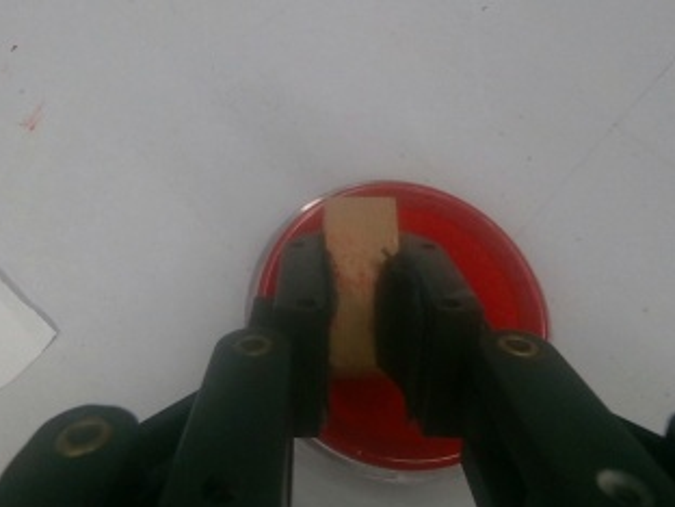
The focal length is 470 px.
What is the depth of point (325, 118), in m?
0.161
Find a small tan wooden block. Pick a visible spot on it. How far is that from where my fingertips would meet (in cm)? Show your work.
Where the fingertips would meet: pixel (356, 287), depth ≈ 11.2 cm
Small tan wooden block: pixel (360, 217), depth ≈ 9.7 cm
Forward = object depth - fingertip depth = 9.7 - 11.2 = -1.5 cm
Right of the fingertips ≈ 0.0 cm
Down from the fingertips ≈ -1.5 cm
Distance = sqrt(forward^2 + right^2 + down^2) = sqrt((-1.5)^2 + 0.0^2 + (-1.5)^2) = 2.1 cm
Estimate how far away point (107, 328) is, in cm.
12.9
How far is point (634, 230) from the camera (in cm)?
15.3
